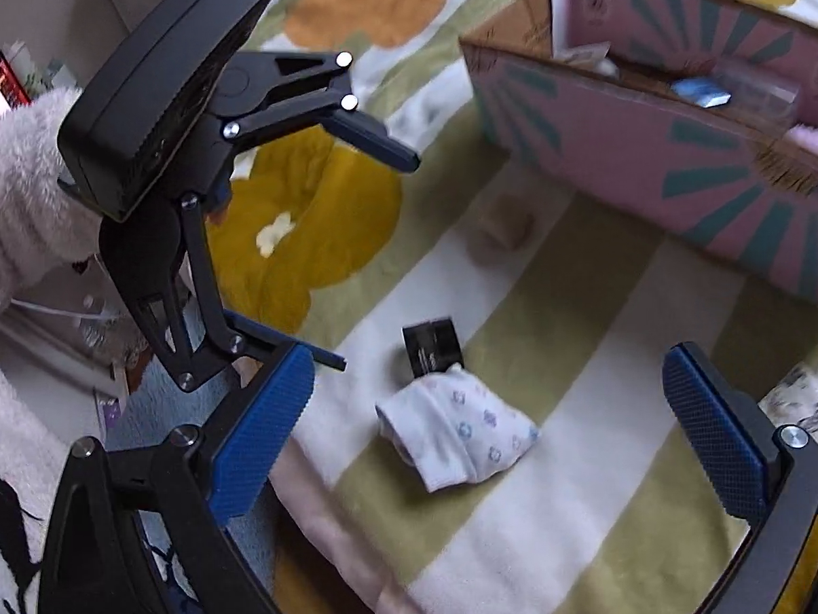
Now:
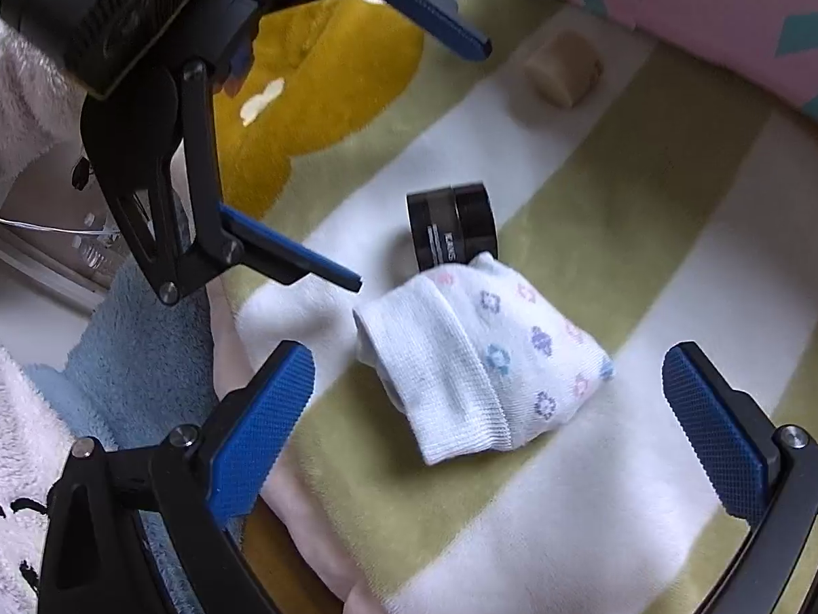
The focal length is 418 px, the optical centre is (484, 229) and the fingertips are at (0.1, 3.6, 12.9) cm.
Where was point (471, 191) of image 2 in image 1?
[443, 325]
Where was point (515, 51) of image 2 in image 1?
[472, 201]
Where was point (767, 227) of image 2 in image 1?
[654, 328]
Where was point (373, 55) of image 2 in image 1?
[364, 204]
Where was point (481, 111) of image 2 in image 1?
[448, 255]
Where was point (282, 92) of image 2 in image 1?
[293, 229]
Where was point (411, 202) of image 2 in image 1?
[406, 333]
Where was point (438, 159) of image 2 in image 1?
[419, 296]
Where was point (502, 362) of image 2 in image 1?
[467, 432]
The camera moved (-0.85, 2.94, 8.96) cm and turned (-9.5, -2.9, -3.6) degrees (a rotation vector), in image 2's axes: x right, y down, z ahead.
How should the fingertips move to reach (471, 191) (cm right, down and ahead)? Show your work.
Same point in image 1: (443, 325)
Lens distortion: small
With the camera's turn undone = (443, 325) rotated by (9.5, 2.9, 3.6) degrees = (461, 252)
Shift in y = 252 - 191 = 61 px
Pixels from centre = 252 - 229 = 23 px
Depth = (focal length * move down - pixels from centre * move ahead) / shift = (418 * 2.94 - 23 * 8.96) / 61 = (1228.92 - 206.08) / 61 = 1022.84 / 61 = 16.8 cm
Right of the camera = (x - centre x) * depth / focal length = (471 - 484) * 16.8 / 418 = -0.5 cm
Down from the camera = (y - centre y) * depth / focal length = (191 - 229) * 16.8 / 418 = -1.5 cm
From the fingertips = (right, down, depth) - fingertips = (-0.5, -1.5, 16.8) - (0.1, 3.6, 12.9) = (-0.6, -5.1, 3.9) cm
Between the fingers? no
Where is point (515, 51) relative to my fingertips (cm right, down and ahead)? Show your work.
Same point in image 1: (472, 201)
Lens distortion: too large to triangulate
Depth by eye ~ 22.6 cm
Right of the camera ~ 1.8 cm
Down from the camera ~ -10.3 cm
From the fingertips = (right, down, depth) - fingertips = (1.8, -10.3, 22.6) - (0.1, 3.6, 12.9) = (1.7, -13.9, 9.7) cm
Between the fingers? no
